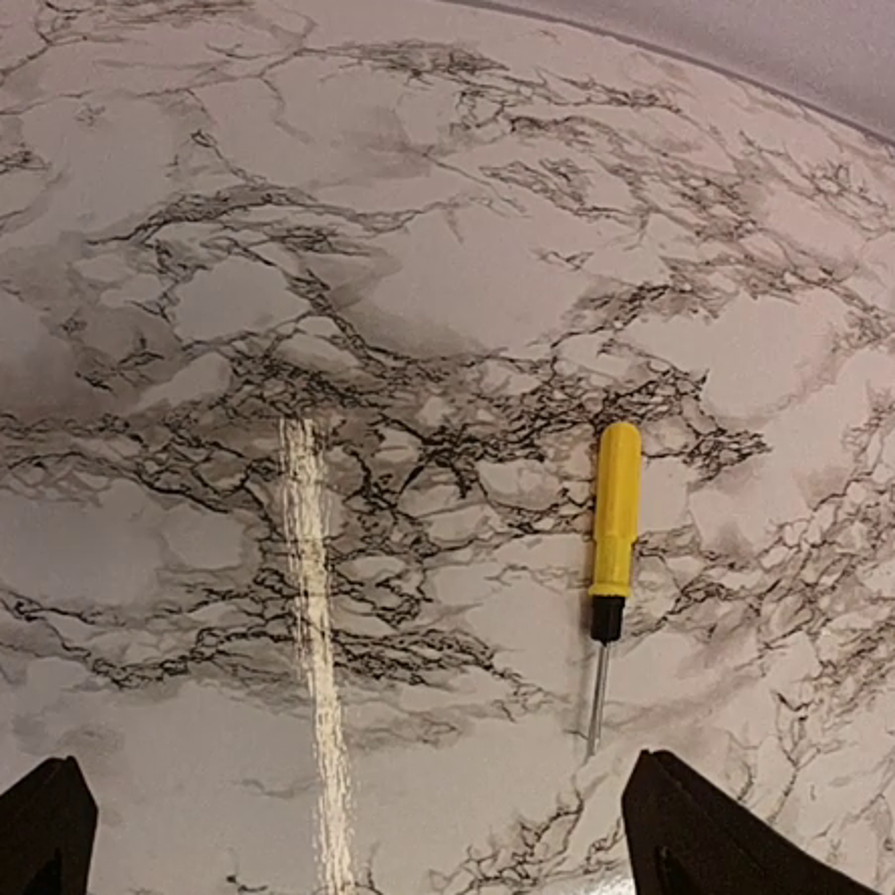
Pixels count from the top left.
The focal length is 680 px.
If the gripper moves 460 mm in the direction it points, is it still short of the screwdriver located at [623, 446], or not? No.
Work out how far left or right the screwdriver is from the claw. Right: 120 mm.
